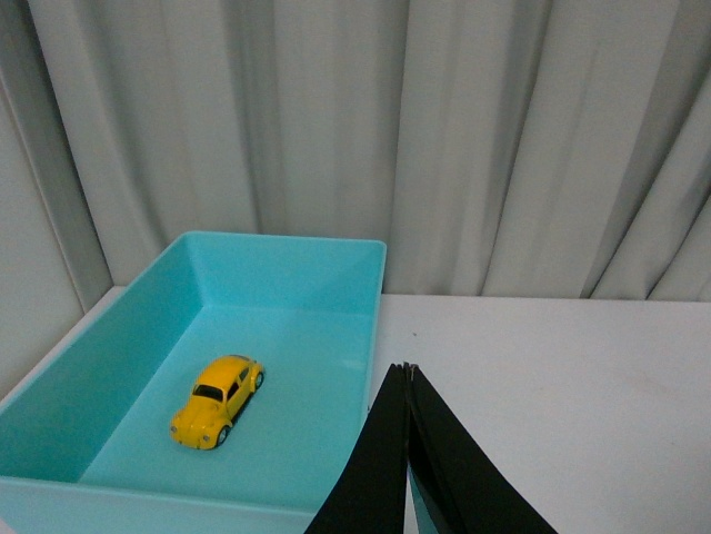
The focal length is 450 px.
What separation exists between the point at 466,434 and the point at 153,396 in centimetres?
43.1

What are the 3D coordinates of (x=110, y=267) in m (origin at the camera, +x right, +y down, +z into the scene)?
(-0.328, -0.008, 0.591)

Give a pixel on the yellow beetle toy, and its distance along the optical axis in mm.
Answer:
(217,398), 384 mm

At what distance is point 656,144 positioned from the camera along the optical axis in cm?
47.9

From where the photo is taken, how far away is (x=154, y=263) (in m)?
0.460

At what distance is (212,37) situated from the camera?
0.421 meters

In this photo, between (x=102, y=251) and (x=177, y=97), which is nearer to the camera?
(x=177, y=97)

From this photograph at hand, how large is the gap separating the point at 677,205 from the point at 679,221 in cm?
3.0

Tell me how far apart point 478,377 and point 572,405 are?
0.310 feet

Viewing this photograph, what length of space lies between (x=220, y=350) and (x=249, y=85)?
0.287 meters

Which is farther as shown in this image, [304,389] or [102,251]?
[102,251]

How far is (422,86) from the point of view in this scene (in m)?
0.437

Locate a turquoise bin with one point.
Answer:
[334,259]

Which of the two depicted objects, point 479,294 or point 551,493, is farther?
point 479,294

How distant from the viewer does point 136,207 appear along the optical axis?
53.0 cm

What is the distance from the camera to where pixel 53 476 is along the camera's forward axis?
0.335m

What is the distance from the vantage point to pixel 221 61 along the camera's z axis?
432mm

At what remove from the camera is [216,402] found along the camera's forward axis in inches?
15.06

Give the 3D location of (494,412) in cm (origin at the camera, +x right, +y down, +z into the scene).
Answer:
(13.7, 13.6, 43.3)
